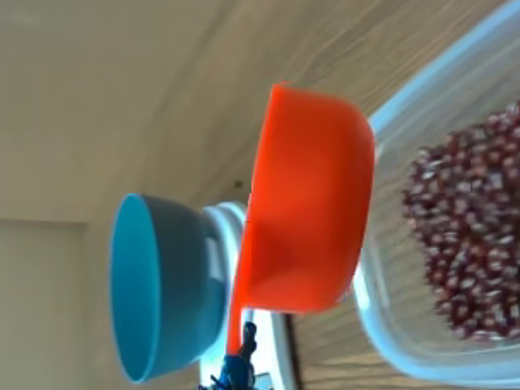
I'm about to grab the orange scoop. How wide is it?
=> 0.030 metres.
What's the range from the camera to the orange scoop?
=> 0.135 metres.
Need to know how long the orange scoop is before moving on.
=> 0.057 metres.
